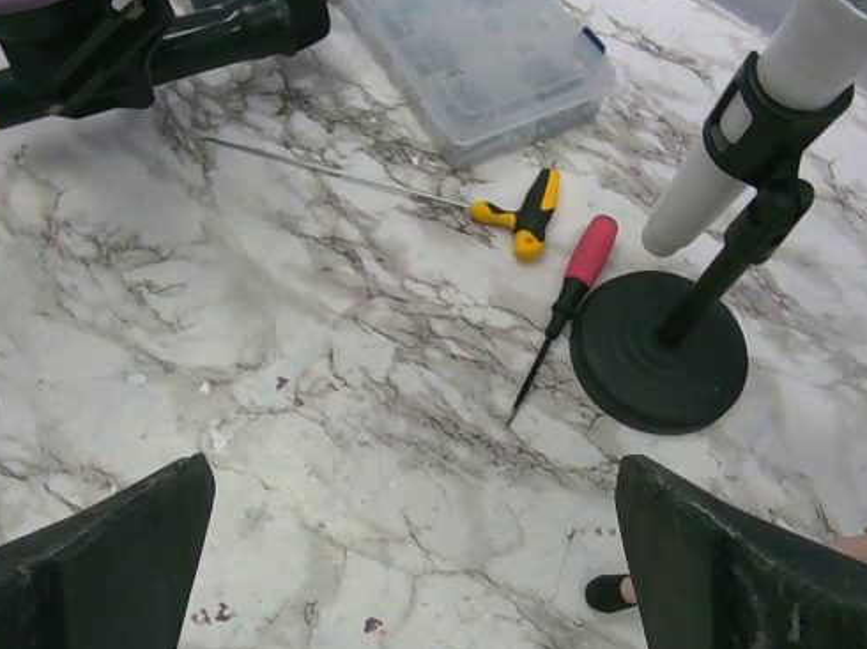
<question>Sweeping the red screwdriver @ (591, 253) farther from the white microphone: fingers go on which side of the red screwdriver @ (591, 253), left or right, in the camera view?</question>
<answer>right</answer>
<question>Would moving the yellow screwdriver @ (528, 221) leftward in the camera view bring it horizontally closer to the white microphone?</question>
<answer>no</answer>
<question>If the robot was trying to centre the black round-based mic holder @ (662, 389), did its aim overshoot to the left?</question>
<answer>yes</answer>
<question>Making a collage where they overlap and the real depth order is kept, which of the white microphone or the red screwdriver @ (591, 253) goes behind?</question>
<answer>the red screwdriver</answer>
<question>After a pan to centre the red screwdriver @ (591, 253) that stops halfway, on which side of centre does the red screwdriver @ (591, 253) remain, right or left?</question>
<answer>right</answer>
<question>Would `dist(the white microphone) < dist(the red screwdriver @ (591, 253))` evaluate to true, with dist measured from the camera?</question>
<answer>yes</answer>
